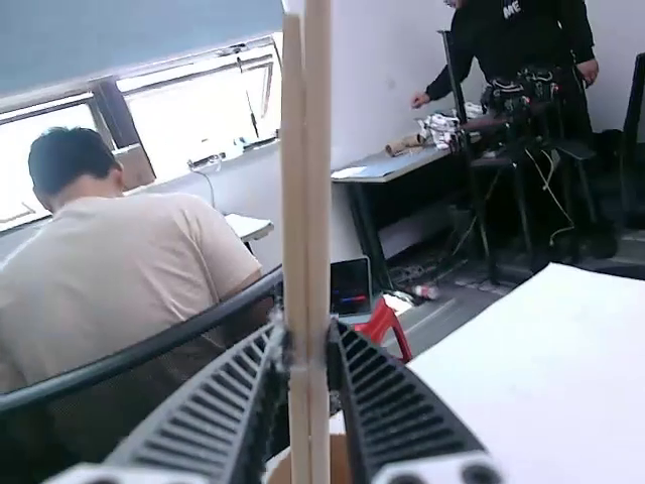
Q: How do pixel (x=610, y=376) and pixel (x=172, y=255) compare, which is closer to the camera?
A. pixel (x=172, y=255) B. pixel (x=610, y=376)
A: B
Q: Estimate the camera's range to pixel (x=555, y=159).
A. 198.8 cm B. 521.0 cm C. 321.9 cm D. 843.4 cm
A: A
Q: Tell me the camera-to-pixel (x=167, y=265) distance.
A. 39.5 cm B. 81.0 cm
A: B
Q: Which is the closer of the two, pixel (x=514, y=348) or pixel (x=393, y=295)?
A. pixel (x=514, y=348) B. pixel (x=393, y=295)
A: A
